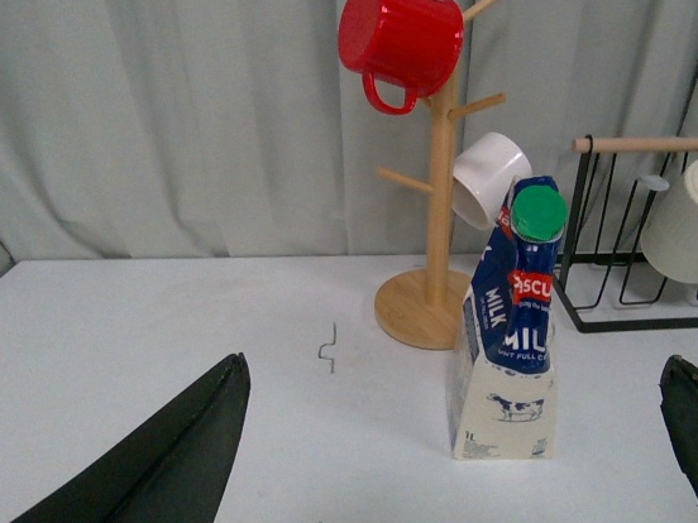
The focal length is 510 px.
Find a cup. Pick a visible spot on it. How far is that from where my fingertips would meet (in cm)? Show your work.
Where the fingertips would meet: at (444, 359), depth ≈ 10.2 cm
Cup: at (401, 36), depth ≈ 33.8 cm
Forward = object depth - fingertip depth = 33.8 - 10.2 = 23.6 cm
Right of the fingertips ≈ -0.8 cm
Down from the fingertips ≈ -16.7 cm
Distance = √(forward² + right² + down²) = √(23.6² + (-0.8)² + (-16.7)²) = 28.9 cm
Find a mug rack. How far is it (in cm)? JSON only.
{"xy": [620, 294], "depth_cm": 52.4}
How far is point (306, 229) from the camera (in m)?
0.587
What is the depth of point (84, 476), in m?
0.067
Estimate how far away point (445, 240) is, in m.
0.475
